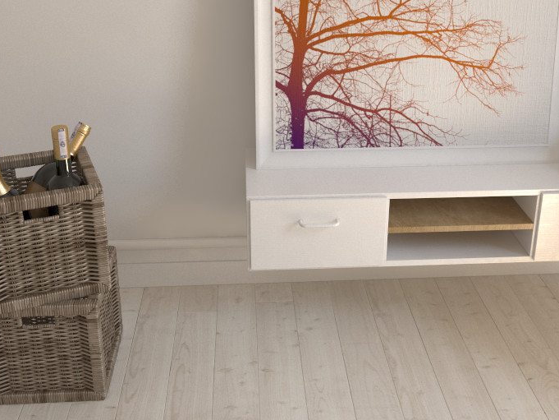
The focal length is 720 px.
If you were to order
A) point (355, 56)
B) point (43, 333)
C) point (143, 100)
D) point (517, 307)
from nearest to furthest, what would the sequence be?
point (43, 333) < point (355, 56) < point (143, 100) < point (517, 307)

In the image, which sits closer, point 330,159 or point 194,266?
point 330,159

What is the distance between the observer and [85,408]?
1.79 m

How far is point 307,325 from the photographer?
2.08m

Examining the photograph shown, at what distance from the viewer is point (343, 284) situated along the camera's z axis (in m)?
2.27

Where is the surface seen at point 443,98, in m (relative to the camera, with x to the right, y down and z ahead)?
(0.44, -0.30, 1.91)

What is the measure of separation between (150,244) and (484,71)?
1081 millimetres

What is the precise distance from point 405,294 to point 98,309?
0.94m

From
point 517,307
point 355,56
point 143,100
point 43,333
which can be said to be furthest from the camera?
point 517,307

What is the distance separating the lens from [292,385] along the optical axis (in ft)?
6.10

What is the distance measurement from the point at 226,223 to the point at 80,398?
0.64 metres

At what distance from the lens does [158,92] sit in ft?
6.56

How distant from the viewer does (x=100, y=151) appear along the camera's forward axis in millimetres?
2069

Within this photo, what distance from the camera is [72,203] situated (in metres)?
1.63

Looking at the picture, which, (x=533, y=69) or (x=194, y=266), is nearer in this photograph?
(x=533, y=69)

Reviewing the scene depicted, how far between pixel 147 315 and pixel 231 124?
60 centimetres

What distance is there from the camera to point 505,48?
1873 millimetres

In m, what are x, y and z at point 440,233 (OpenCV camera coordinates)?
(0.45, 0.06, 2.03)

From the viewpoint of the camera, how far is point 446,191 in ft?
5.97

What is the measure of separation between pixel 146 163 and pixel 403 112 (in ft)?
2.45

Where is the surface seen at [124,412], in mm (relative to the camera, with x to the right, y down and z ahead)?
(-364, 470, 1779)

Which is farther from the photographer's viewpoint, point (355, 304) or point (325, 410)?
point (355, 304)

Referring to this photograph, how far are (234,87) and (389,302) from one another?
0.78 metres
